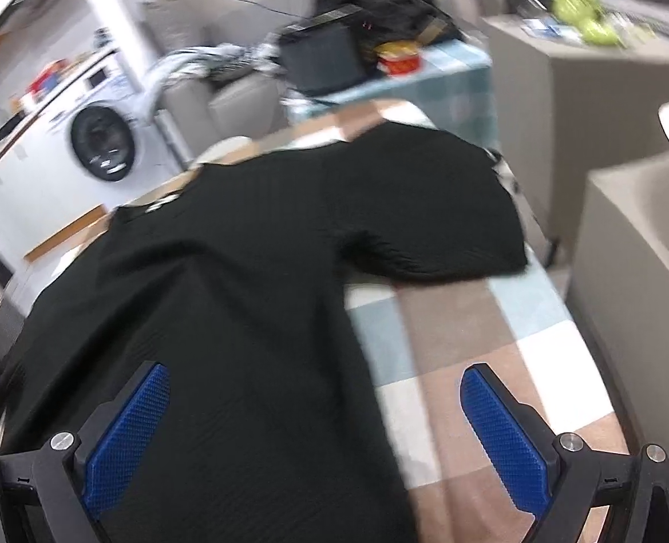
In this photo, of point [535, 262] and point [234, 118], the more distant one is point [234, 118].
Of point [167, 67] and point [193, 267], the camera is farther from point [167, 67].
The distance separating point [535, 262] and point [234, 118] is roughly 1.418 m.
As far as I can tell, point [399, 92] is 0.766 m from the camera.
From the lens, point [261, 11] is about 1.554 m away.
From the viewpoint of this photo, point [395, 424] is 0.171 m away.
Going straight from point [193, 267] to point [167, 67] covers 1.350 m.
